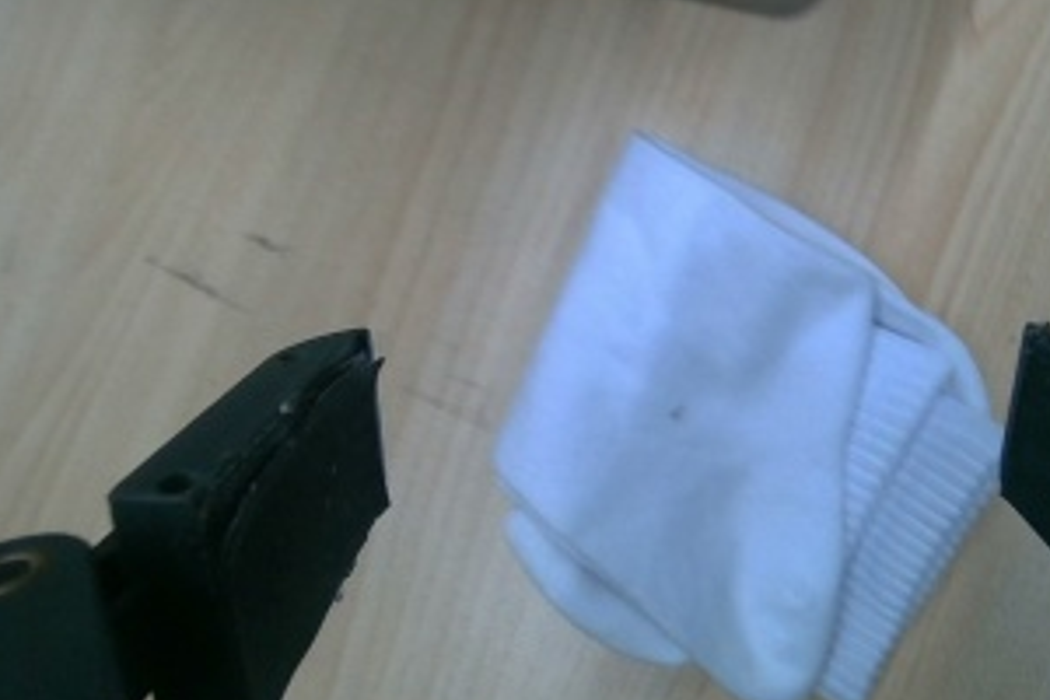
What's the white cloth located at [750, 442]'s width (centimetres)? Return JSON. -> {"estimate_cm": 10.5}
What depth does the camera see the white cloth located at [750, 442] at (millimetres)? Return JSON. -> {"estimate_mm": 171}
